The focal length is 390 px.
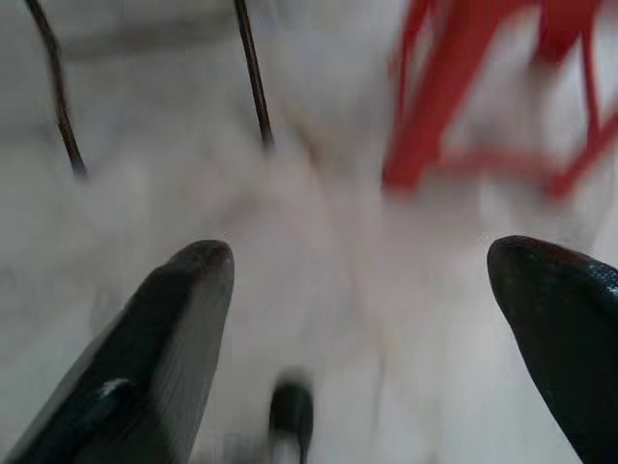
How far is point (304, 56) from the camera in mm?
855

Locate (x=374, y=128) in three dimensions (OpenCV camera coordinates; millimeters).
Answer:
(142, -204, 817)

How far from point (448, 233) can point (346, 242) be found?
0.678 feet

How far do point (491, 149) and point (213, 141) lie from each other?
584mm

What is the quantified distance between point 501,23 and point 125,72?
2.519 ft

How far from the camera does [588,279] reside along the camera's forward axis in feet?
0.222

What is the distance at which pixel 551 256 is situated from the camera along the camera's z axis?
0.253 ft

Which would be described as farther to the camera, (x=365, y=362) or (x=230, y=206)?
(x=230, y=206)

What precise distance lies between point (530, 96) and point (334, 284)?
0.576 meters

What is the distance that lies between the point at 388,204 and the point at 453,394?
0.358 meters

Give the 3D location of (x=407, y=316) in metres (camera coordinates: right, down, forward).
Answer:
(0.174, 0.155, 0.673)

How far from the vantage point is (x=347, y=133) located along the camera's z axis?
0.818 m

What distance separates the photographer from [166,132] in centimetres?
84.3

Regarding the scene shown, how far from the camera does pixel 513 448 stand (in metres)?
0.618

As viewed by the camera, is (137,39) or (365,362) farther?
(137,39)

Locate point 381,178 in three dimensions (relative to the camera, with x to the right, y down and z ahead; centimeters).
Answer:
(15.2, -9.6, 78.6)

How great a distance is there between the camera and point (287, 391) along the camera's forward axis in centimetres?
63.1

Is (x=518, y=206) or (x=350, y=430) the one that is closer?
(x=350, y=430)

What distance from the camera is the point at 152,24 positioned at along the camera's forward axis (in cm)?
89.2

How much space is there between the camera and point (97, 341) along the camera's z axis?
0.061 meters

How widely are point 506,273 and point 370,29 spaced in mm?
883
